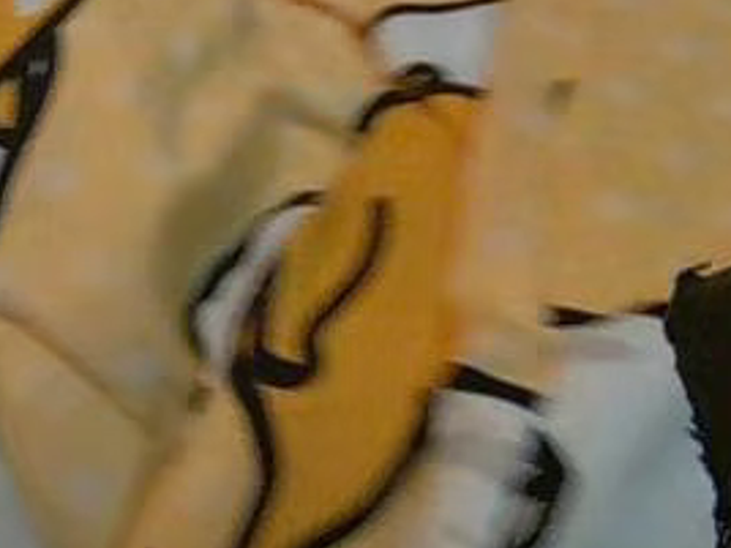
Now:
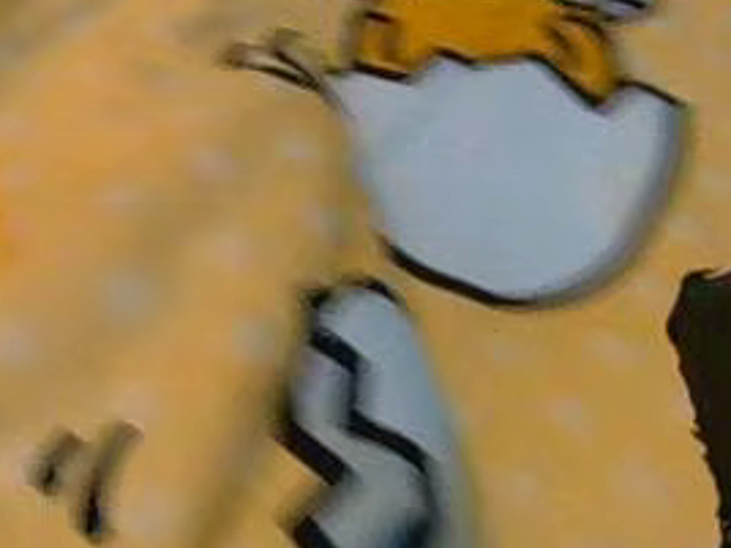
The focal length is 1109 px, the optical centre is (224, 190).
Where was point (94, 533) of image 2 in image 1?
out of view
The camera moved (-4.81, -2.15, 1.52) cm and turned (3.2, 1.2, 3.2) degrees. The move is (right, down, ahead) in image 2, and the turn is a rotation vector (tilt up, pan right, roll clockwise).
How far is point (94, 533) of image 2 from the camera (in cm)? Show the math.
Match in image 1: out of view, so can't triangulate
Depth by eye ≈ 20.0 cm
